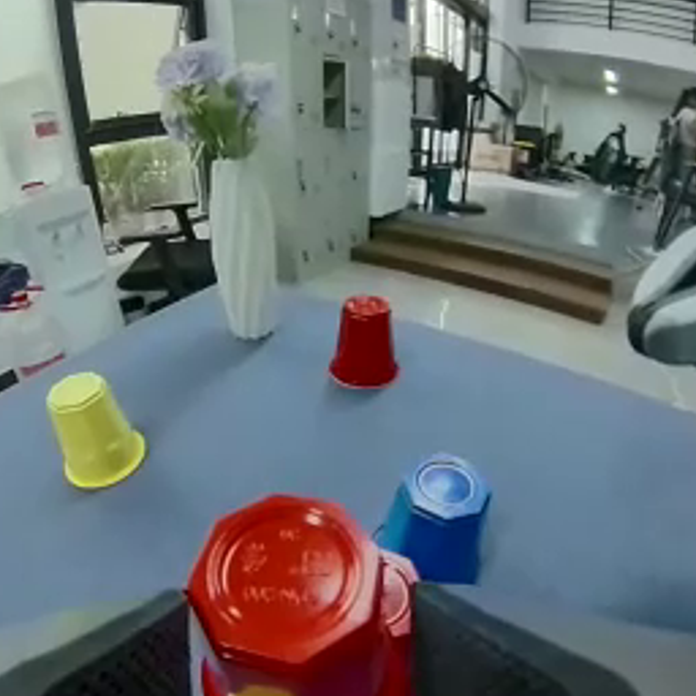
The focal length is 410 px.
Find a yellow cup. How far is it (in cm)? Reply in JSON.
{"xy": [99, 447], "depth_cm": 31.3}
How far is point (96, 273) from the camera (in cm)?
168.8
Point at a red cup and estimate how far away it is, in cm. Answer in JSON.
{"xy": [365, 365], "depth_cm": 41.2}
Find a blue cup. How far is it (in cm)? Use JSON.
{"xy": [436, 515], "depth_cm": 19.8}
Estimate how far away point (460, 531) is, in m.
0.202
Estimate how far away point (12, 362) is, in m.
1.524
